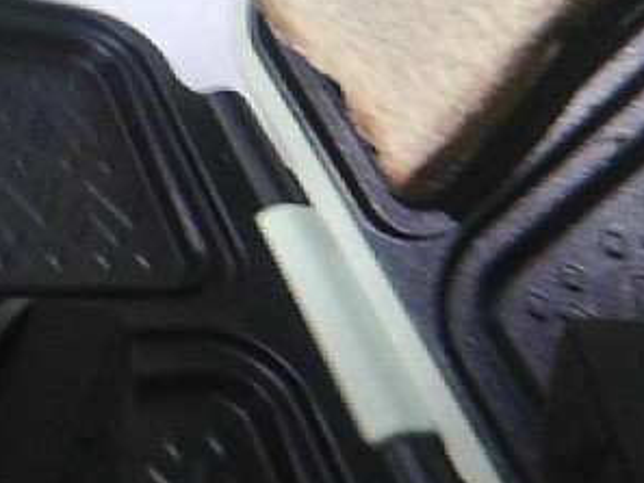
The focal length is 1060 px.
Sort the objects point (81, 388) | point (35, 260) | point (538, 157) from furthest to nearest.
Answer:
point (538, 157)
point (35, 260)
point (81, 388)

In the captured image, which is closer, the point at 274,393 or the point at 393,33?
the point at 274,393

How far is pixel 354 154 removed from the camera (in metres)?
0.309

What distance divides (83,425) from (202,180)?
21.0 cm

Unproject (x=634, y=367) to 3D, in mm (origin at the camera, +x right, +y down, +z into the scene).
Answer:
(30, 12, 103)

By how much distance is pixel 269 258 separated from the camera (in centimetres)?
29.8

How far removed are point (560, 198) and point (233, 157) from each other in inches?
4.01

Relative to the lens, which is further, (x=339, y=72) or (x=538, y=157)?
(x=339, y=72)

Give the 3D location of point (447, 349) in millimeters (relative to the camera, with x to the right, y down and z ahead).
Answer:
(33, 28, 281)

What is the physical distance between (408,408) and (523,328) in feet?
0.119

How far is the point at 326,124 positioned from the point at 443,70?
0.054 meters

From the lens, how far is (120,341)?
0.113m

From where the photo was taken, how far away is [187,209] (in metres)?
0.293

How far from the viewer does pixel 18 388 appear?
0.332 ft

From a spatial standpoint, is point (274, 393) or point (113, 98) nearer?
point (274, 393)

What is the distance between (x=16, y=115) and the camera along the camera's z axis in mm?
284

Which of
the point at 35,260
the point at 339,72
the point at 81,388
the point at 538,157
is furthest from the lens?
the point at 339,72

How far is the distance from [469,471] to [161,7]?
27.5cm

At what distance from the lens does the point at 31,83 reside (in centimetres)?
29.7

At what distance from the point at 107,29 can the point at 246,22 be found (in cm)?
4.6

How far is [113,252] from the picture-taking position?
0.268 meters

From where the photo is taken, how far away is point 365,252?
0.983 feet

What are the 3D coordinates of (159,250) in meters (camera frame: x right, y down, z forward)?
(-0.042, 0.002, 0.277)
